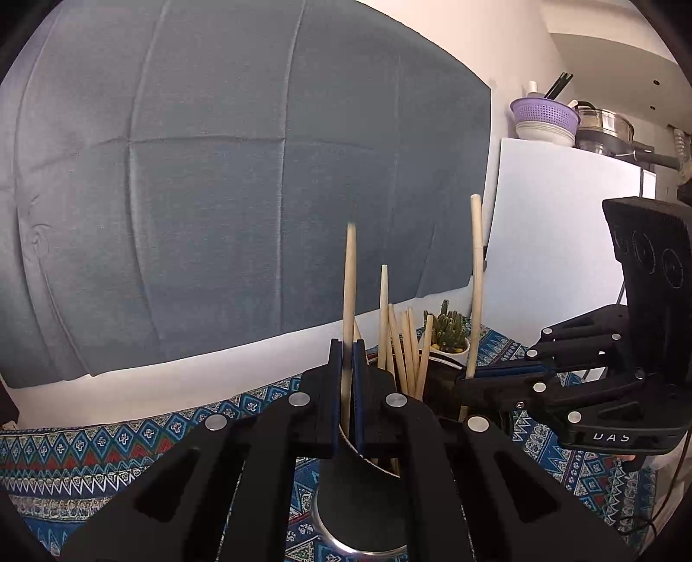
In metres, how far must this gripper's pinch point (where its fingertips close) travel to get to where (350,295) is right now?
0.032

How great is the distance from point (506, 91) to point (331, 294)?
0.861 m

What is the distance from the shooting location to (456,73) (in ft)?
1.471

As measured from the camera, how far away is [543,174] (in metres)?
0.553

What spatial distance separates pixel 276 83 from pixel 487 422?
1.314 ft

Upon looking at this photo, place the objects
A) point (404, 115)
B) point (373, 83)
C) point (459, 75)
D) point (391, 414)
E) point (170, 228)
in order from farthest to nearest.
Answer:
point (459, 75), point (404, 115), point (373, 83), point (170, 228), point (391, 414)

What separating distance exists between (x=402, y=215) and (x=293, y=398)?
46.5 centimetres

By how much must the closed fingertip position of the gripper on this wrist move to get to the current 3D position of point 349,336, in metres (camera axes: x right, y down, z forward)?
(0.002, -0.007, 0.001)

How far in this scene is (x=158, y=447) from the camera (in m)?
0.196

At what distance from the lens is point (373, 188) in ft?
1.418

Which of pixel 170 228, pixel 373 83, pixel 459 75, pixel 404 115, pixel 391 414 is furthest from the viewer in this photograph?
pixel 459 75

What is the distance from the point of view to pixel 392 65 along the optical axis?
0.359m

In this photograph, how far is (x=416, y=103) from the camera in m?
0.421

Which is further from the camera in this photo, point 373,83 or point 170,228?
point 373,83

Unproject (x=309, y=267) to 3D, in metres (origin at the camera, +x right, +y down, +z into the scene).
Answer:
(-0.057, -0.022, 0.415)

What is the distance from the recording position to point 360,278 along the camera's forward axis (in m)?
0.488

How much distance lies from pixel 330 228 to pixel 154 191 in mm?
265

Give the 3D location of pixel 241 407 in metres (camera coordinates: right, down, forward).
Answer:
(-0.128, 0.156, 0.286)

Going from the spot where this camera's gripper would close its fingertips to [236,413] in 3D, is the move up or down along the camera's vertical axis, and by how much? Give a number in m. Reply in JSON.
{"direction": "down", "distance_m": 0.125}

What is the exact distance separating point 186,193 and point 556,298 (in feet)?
2.858

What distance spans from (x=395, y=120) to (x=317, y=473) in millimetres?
531

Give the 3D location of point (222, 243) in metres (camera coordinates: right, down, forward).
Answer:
(-0.161, -0.051, 0.323)

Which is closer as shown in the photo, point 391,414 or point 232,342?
point 391,414

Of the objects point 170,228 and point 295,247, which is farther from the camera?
point 295,247

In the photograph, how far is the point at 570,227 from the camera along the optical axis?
1.707 ft

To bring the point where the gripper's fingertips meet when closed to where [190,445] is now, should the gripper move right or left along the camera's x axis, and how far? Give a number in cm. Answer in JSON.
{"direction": "left", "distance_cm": 4.2}

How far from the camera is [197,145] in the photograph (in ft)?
0.841
